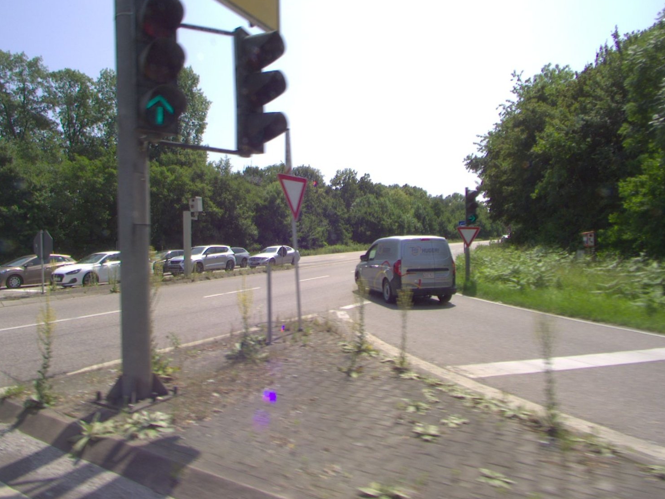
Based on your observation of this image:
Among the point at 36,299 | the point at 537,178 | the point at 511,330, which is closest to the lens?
the point at 511,330

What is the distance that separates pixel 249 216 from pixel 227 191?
13.4ft

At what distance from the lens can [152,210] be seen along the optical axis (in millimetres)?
3900

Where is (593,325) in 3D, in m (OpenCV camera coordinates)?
(5.16, 1.46, 9.30)

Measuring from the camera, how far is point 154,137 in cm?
374

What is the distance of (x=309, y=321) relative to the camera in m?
8.17

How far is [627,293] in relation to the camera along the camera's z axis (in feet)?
38.6

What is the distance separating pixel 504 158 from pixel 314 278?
20664mm

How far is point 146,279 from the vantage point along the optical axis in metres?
3.96

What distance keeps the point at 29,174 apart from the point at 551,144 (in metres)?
39.4

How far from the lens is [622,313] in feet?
32.4

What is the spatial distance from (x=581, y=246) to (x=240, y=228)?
111ft

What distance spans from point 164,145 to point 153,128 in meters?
0.39

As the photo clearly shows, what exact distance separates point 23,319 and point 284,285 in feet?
30.2

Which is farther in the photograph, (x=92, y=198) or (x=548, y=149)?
(x=92, y=198)

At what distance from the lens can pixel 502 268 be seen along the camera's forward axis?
60.7 feet

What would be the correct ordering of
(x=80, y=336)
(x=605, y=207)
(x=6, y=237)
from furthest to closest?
(x=6, y=237) → (x=605, y=207) → (x=80, y=336)

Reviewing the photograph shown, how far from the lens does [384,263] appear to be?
492 inches

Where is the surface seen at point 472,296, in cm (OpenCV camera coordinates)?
(425, 138, 1404)

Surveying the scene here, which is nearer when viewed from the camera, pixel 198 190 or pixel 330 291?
pixel 330 291

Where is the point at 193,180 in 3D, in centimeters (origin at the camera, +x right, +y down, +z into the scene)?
(-1420, -672, 4386)

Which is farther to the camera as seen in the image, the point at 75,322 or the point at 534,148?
the point at 534,148

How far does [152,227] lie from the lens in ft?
13.1
